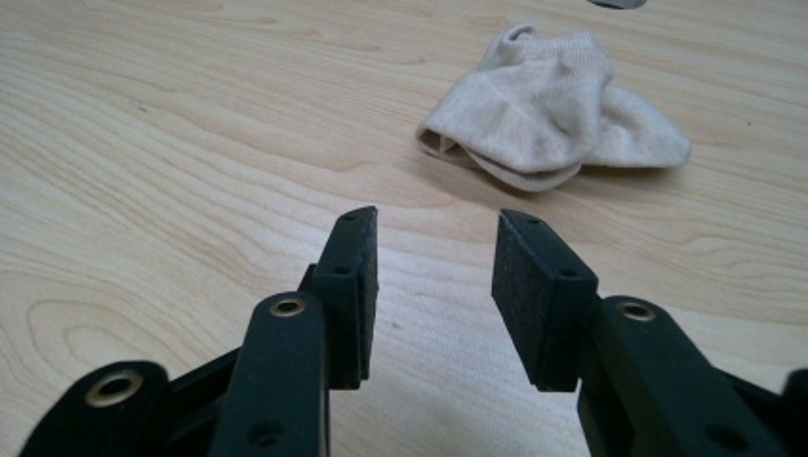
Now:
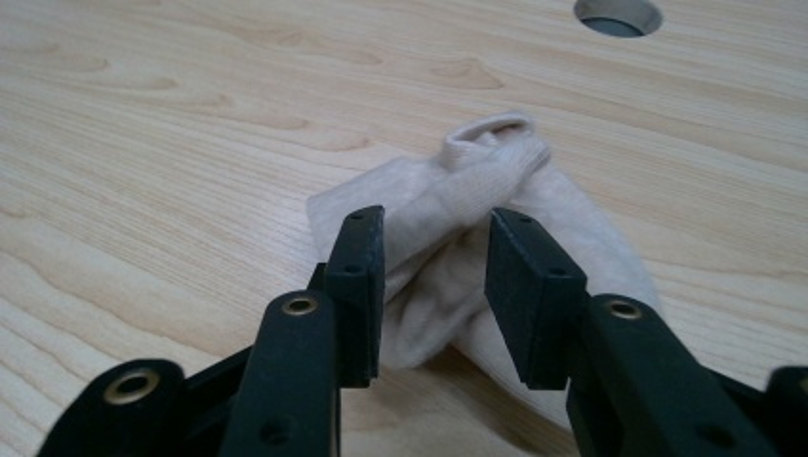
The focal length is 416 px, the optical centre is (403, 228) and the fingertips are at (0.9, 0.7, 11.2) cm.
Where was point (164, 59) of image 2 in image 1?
[266, 6]
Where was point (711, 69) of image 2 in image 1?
[681, 30]
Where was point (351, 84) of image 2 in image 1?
[409, 27]
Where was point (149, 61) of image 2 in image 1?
[254, 7]
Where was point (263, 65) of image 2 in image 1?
[342, 13]
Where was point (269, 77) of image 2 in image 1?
[347, 20]
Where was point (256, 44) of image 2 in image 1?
[335, 1]
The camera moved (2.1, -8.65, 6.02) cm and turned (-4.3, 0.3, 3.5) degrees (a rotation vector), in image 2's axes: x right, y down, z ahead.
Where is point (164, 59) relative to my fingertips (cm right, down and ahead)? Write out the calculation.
Match in image 1: (266, 6)
Lens distortion: small
With the camera's turn undone = (266, 6) rotated by (4.3, -0.3, -3.5) degrees = (243, -27)
Shift in y = -27 - 59 = -86 px
Pixels from centre = -27 - 228 = -255 px
Depth = (focal length * move down - pixels from centre * move ahead) / shift = (416 * (-8.65) - (-255) * 6.02) / (-86) = (-3598.4 - (-1535.1)) / (-86) = -2063.3 / (-86) = 24.0 cm
Right of the camera = (x - centre x) * depth / focal length = (164 - 403) * 24.0 / 416 = -13.8 cm
Down from the camera = (y - centre y) * depth / focal length = (59 - 228) * 24.0 / 416 = -9.8 cm
From the fingertips = (right, down, depth) - fingertips = (-13.8, -9.8, 24.0) - (0.9, 0.7, 11.2) = (-14.7, -10.5, 12.8) cm
Would the fingertips close on that exact spot? no
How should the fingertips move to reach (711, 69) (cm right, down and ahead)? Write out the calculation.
Match in image 1: (681, 30)
Lens distortion: small
With the camera's turn undone = (681, 30) rotated by (4.3, -0.3, -3.5) degrees = (675, -27)
Shift in y = -27 - 69 = -96 px
Pixels from centre = -27 - 228 = -255 px
Depth = (focal length * move down - pixels from centre * move ahead) / shift = (416 * (-8.65) - (-255) * 6.02) / (-96) = (-3598.4 - (-1535.1)) / (-96) = -2063.3 / (-96) = 21.5 cm
Right of the camera ≈ 16.1 cm
Down from the camera ≈ -8.3 cm
From the fingertips = (right, down, depth) - fingertips = (16.1, -8.3, 21.5) - (0.9, 0.7, 11.2) = (15.2, -9.0, 10.3) cm
Would the fingertips close on that exact spot? no
